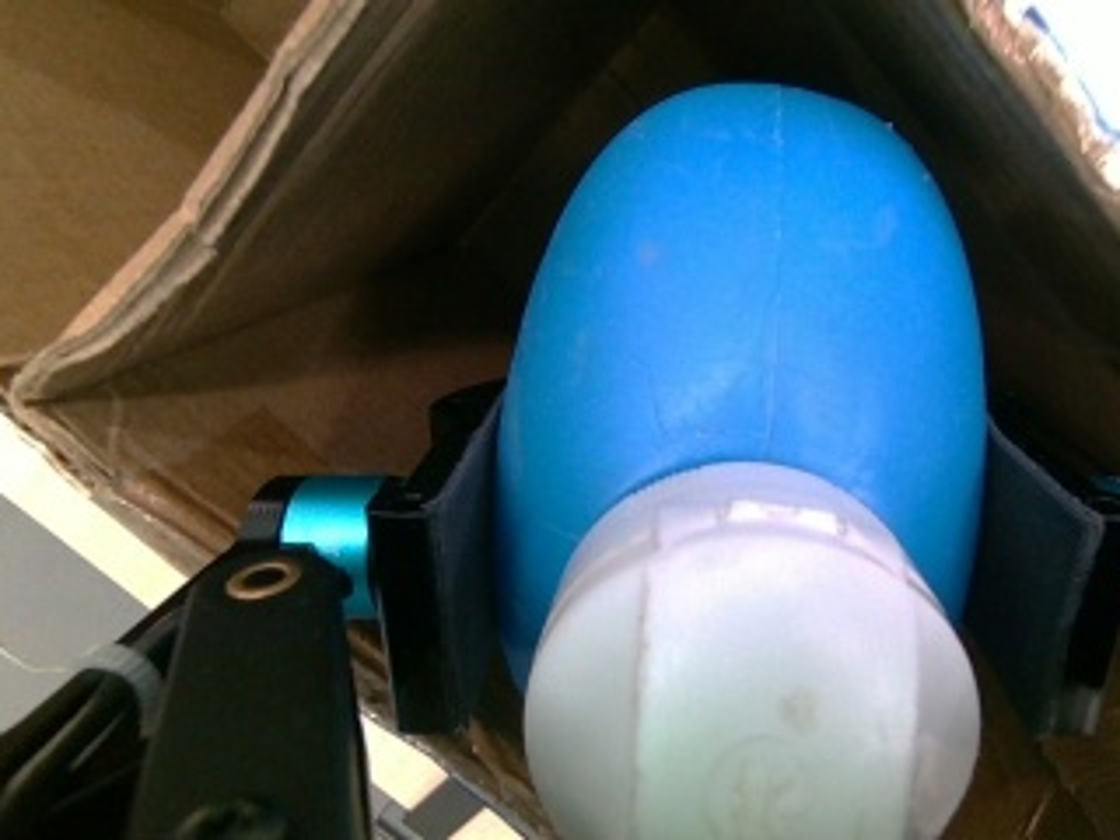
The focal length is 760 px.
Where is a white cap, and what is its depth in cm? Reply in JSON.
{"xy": [754, 698], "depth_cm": 5.6}
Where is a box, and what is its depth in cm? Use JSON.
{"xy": [236, 215], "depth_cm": 7.4}
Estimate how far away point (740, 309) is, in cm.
8.1
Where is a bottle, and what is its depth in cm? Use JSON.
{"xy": [719, 631], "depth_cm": 5.7}
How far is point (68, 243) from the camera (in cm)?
10.3
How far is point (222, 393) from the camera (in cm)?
10.2
